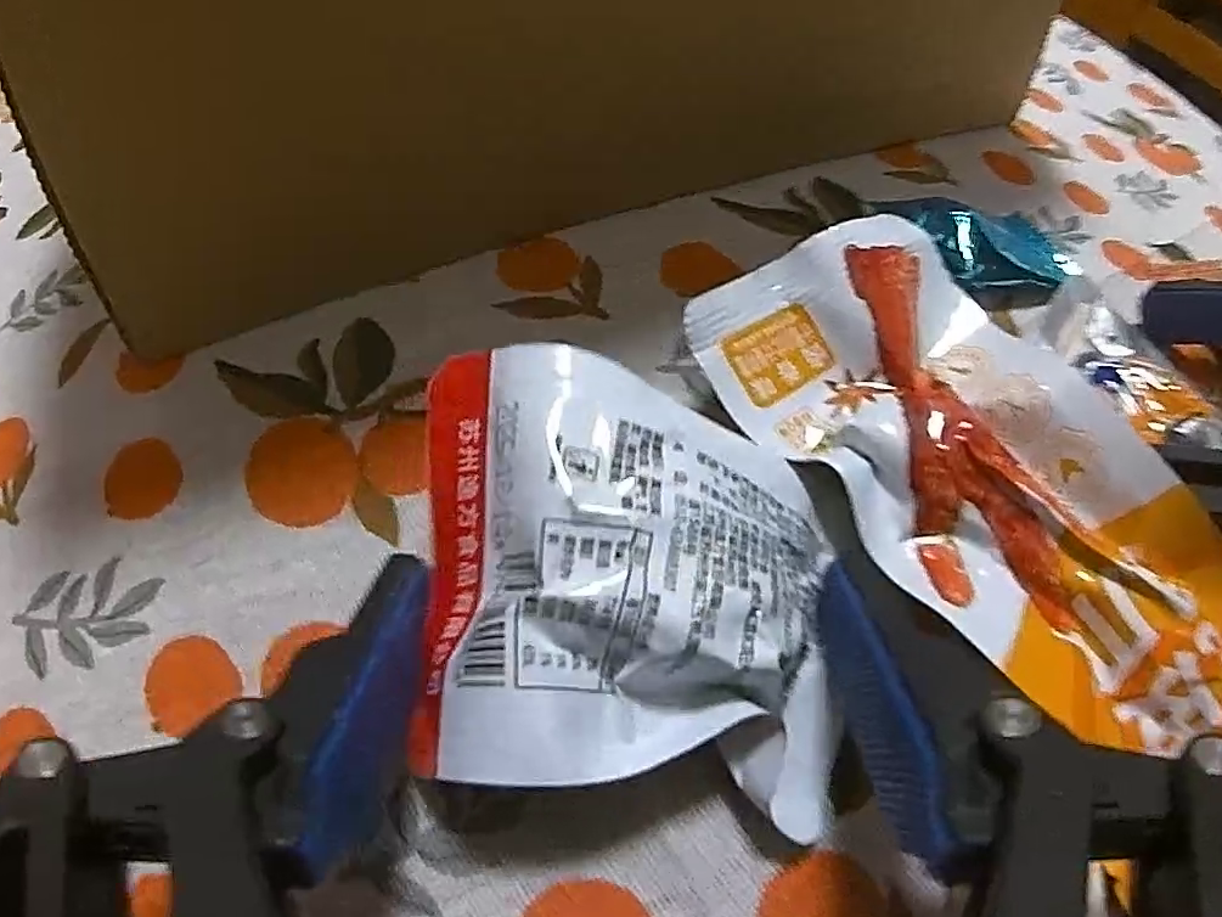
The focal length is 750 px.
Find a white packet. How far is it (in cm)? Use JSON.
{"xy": [630, 566], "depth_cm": 9.8}
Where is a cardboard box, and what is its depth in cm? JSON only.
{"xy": [353, 16], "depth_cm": 12.0}
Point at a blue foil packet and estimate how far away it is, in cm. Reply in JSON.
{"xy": [989, 252], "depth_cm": 17.9}
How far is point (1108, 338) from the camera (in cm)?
16.6
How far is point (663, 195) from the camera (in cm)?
19.9
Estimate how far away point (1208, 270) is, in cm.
20.2
